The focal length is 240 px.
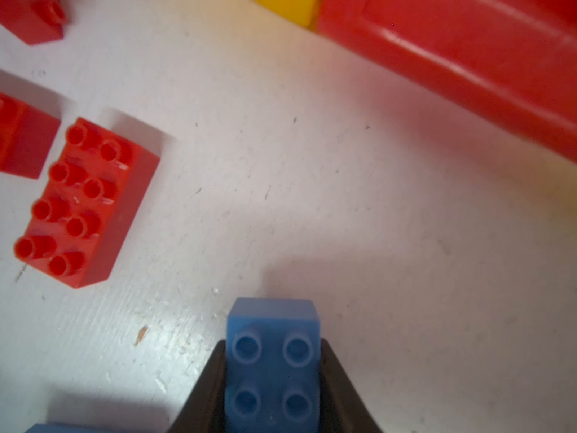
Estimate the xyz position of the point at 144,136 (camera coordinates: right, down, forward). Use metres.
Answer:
(-0.074, -0.038, 0.117)

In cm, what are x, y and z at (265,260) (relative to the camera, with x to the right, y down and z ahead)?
(-1.2, 2.0, 11.8)

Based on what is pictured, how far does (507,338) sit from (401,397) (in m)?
0.055

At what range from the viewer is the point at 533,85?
9.0 cm

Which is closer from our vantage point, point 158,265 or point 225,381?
point 225,381

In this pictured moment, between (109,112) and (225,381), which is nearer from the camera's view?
(225,381)

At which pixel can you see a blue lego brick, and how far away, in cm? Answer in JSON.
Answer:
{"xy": [271, 355], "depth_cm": 7.9}

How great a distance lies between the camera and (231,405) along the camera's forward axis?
0.075m

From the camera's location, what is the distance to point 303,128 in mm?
122

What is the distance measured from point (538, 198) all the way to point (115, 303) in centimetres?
21.0

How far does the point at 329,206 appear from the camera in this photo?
0.398ft

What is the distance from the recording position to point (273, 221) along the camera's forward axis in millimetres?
119

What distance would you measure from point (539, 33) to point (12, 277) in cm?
23.4

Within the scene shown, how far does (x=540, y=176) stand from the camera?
12.7 centimetres

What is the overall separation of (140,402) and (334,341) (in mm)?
98

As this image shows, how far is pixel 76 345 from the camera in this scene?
11.2 cm

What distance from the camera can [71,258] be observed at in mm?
93
